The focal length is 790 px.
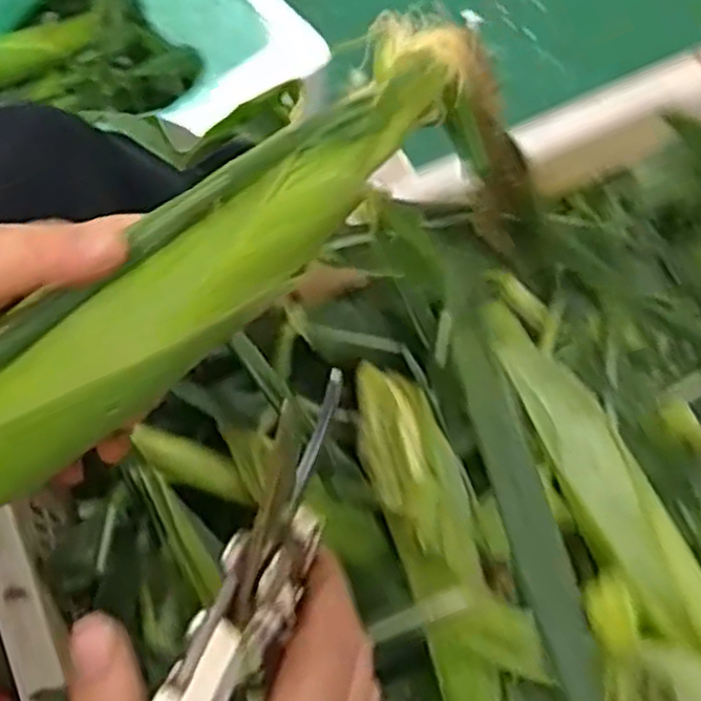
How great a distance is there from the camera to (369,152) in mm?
255

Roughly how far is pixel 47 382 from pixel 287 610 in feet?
0.367

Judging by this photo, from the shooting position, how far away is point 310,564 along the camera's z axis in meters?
0.297

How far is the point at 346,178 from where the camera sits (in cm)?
25.7

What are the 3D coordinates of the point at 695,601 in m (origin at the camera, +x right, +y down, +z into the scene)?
(0.175, 0.125, 0.496)

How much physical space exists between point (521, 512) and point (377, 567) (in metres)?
0.267

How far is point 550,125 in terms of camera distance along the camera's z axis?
592 mm

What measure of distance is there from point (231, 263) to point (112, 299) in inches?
1.67

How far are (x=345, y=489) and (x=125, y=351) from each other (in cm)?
22.5

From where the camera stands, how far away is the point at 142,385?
274 mm

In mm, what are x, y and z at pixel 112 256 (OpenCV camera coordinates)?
(-79, -31, 251)

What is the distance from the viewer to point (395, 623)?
1.303 ft

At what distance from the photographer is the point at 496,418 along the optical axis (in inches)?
9.21

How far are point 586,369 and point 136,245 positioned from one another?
0.382 m

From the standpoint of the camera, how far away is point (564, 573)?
0.711 feet

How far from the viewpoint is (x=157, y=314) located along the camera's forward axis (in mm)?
263

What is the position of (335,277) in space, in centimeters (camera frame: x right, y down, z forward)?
(-1.5, -5.7, 59.5)
